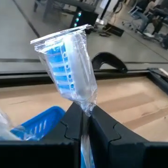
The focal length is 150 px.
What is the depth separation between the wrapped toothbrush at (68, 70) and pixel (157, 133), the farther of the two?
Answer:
0.8 feet
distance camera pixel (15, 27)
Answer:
8.1 feet
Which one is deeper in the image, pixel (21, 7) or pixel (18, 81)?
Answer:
pixel (21, 7)
